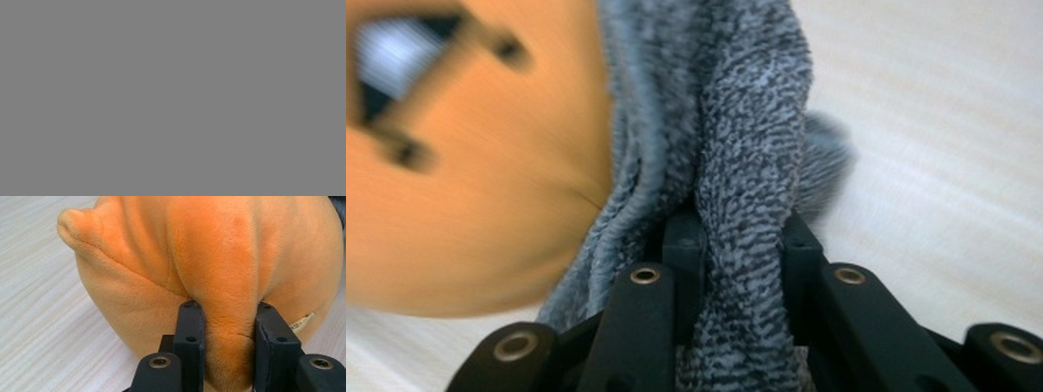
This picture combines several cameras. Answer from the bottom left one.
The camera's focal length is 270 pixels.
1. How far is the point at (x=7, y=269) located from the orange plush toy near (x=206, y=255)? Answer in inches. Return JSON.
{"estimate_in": 8.9}
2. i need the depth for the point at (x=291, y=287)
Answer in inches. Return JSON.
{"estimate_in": 3.9}
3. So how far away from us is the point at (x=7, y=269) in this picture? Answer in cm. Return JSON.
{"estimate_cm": 25.2}
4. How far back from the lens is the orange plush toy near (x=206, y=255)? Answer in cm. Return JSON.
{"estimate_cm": 9.0}
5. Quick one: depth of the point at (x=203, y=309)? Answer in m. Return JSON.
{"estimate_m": 0.091}
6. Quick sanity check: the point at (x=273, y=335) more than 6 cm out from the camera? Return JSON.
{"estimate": true}
